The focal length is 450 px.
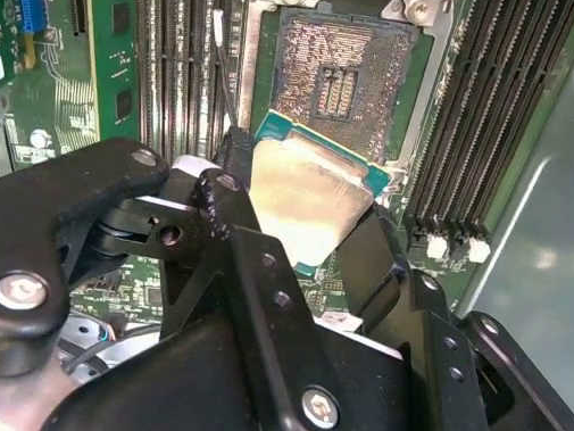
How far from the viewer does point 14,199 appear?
0.239 ft

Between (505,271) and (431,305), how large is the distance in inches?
4.79

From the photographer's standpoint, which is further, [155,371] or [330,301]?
[330,301]

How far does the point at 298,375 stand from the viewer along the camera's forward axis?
6.5cm

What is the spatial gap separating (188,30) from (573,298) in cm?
17.4

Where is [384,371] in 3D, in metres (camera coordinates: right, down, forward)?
(0.019, 0.030, 0.086)

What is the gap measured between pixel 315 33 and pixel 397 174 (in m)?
0.071

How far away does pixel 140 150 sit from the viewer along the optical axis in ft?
0.347

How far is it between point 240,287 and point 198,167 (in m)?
0.053

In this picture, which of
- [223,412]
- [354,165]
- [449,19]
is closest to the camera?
[223,412]

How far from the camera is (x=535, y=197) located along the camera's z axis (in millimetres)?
196

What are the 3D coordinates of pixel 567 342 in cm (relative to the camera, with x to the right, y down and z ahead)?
(10.5, 4.8, 16.9)

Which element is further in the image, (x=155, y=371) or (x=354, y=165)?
(x=354, y=165)

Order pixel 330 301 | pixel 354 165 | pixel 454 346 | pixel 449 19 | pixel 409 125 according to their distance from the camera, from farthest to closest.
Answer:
pixel 330 301 > pixel 409 125 > pixel 449 19 > pixel 354 165 > pixel 454 346

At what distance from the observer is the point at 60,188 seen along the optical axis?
81 millimetres

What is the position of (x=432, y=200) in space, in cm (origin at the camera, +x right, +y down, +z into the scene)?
(6.6, -0.7, 20.7)

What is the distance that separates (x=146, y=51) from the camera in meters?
0.168

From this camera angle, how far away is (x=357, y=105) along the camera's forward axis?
18.2 centimetres

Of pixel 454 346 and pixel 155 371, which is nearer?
pixel 155 371

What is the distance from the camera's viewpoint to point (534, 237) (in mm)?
195

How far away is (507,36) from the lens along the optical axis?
17.1 centimetres

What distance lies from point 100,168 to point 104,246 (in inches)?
0.67

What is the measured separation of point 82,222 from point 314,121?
0.398ft
